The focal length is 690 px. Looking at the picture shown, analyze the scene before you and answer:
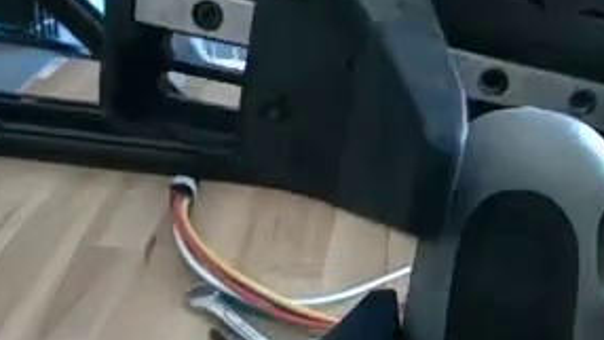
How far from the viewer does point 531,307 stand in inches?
2.98

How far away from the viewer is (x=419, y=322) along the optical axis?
8.3 centimetres

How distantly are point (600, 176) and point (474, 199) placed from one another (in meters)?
0.01

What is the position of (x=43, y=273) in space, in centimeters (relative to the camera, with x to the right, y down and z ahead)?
(-16.6, 6.9, 48.8)

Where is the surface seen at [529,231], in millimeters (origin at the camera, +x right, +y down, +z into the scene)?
(26, 7, 75)

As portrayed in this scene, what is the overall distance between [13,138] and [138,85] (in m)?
0.48

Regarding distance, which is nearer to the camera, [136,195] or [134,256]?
[134,256]

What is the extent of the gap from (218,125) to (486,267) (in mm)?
87

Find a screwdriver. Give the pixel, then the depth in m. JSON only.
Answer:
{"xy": [516, 294], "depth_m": 0.076}

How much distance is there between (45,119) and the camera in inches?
24.78

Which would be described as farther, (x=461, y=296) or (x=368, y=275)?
(x=368, y=275)

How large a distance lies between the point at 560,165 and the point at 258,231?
0.47m

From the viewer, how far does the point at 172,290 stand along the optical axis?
0.48 meters

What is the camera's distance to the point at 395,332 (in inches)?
3.43

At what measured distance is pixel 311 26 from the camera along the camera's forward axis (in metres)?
0.12

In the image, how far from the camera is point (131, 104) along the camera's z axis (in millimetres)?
161

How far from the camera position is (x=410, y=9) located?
0.345ft

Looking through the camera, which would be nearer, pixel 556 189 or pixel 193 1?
pixel 556 189
